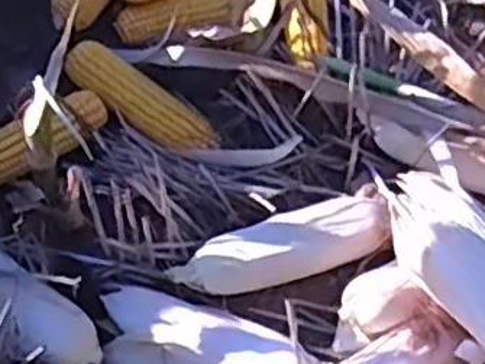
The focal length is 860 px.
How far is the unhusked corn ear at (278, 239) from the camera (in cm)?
82.1
